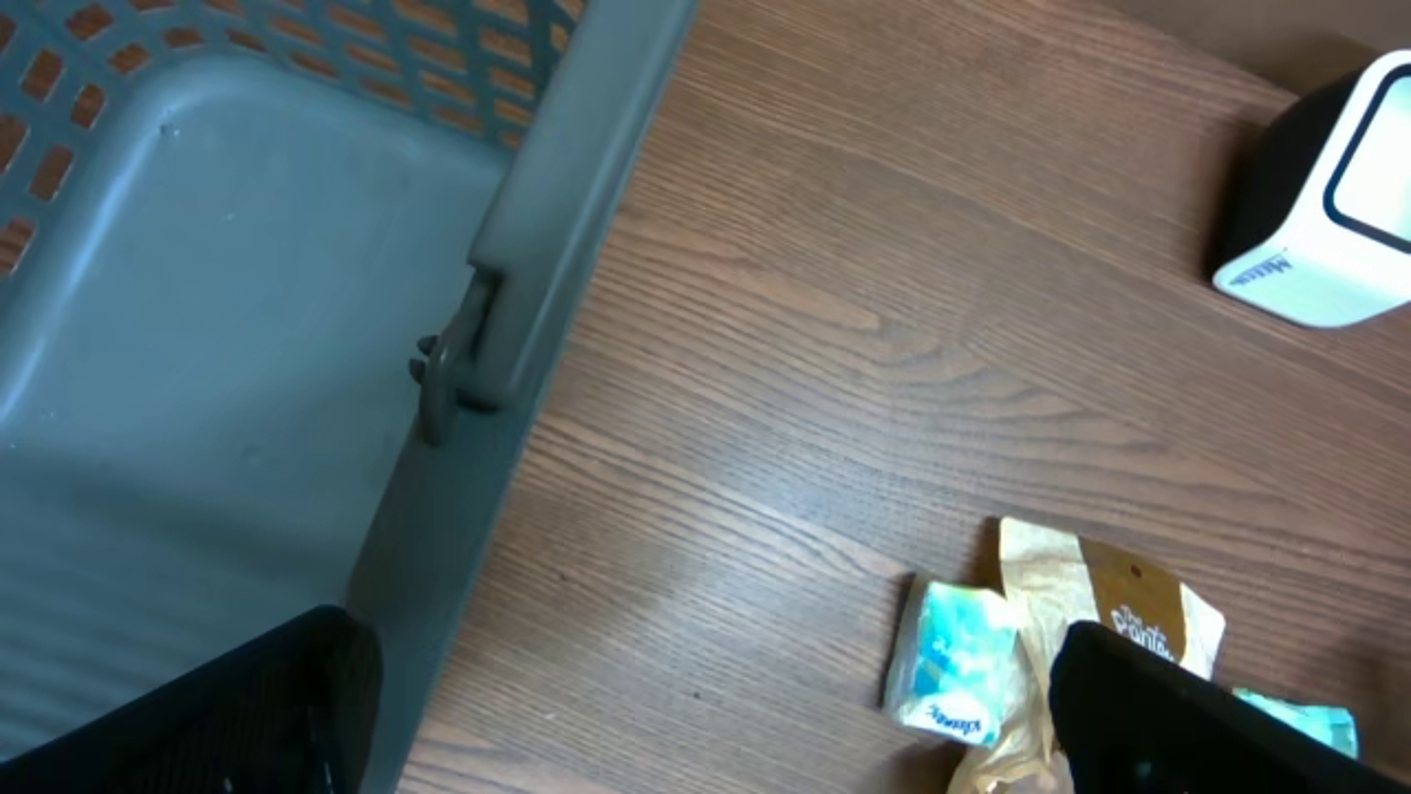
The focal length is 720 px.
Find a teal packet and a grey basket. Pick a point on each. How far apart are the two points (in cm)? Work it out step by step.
Teal packet: pixel (953, 671), depth ≈ 35.0 cm
Grey basket: pixel (272, 153), depth ≈ 34.8 cm
Difference across the image ≈ 42.0 cm
Depth difference = 35.0 − 34.8 = 0.2 cm
Distance = √(difference across the image² + depth difference²) = √(42.0² + 0.2²) = 42.0 cm
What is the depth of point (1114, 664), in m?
0.082
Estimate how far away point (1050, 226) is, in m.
0.426
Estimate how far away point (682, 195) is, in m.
0.401
